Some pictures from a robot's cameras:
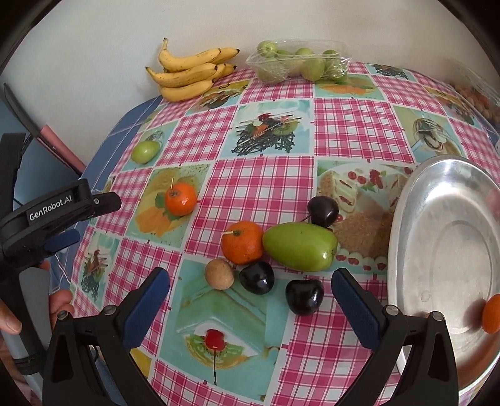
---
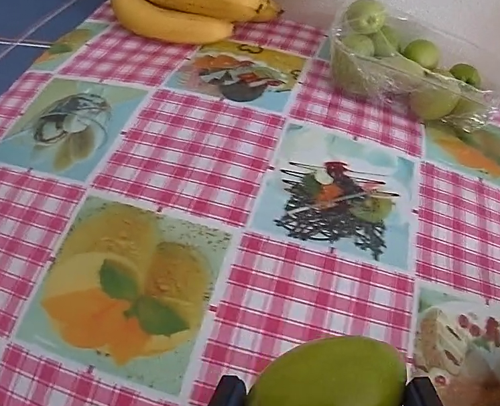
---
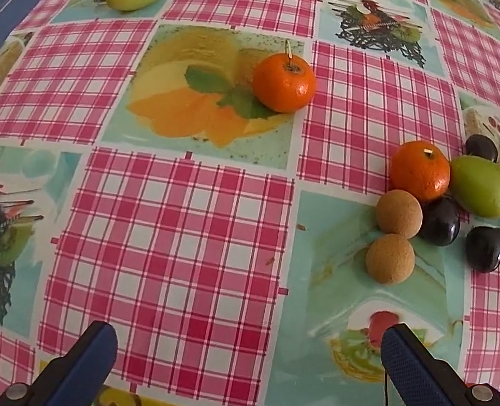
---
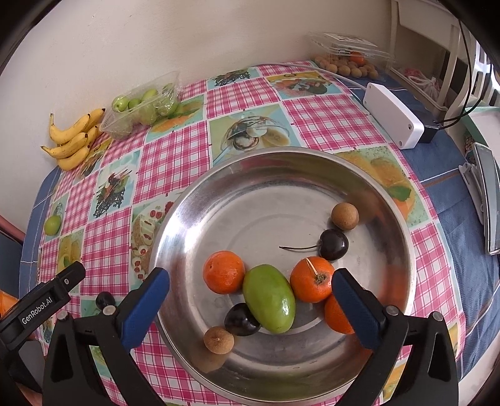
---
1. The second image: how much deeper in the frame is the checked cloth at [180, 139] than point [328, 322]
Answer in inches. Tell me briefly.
By about 3.4 inches.
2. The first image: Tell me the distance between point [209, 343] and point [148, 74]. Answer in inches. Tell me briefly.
Looks like 26.6 inches.
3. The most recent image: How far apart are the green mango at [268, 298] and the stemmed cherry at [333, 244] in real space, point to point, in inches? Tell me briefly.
Close to 2.7 inches.
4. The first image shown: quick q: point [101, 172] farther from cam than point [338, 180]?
yes
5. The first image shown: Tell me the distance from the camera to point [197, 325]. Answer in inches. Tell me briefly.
Roughly 5.8 inches from the viewpoint.
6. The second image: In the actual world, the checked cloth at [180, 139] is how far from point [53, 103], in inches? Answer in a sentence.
They're about 5.4 inches apart.
